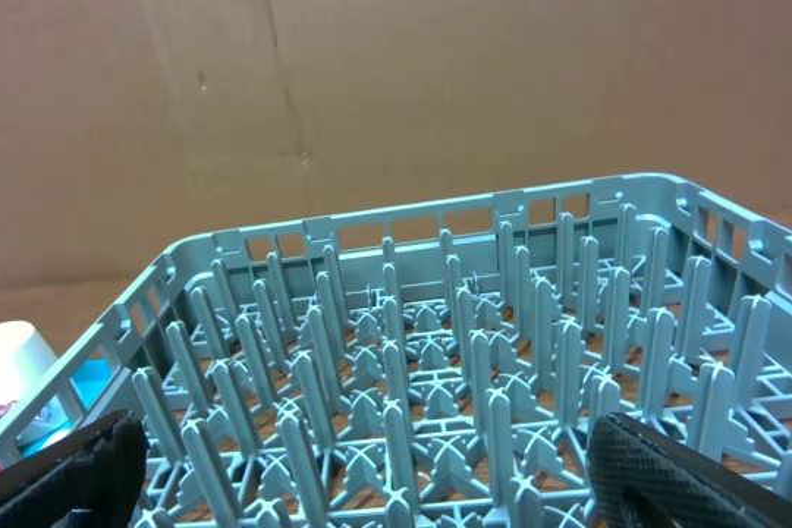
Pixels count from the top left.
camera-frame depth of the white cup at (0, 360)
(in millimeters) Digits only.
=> 371
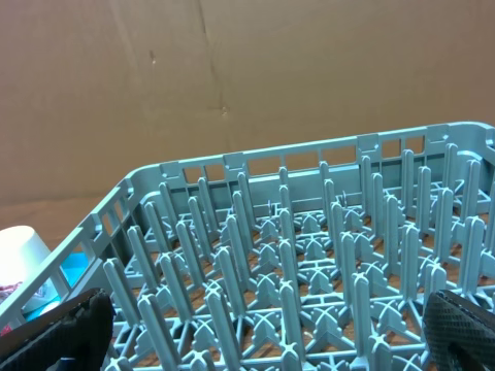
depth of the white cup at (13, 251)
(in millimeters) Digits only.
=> 371
